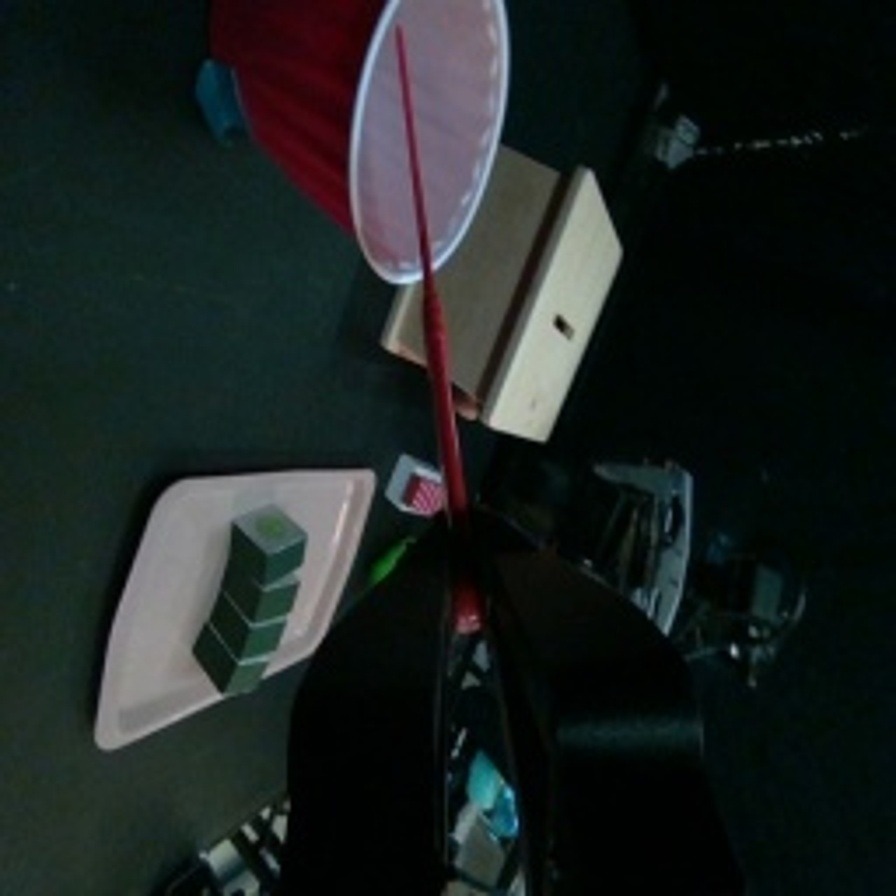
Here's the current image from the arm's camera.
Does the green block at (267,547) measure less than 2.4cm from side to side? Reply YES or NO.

NO.

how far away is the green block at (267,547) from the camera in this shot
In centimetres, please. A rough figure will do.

36

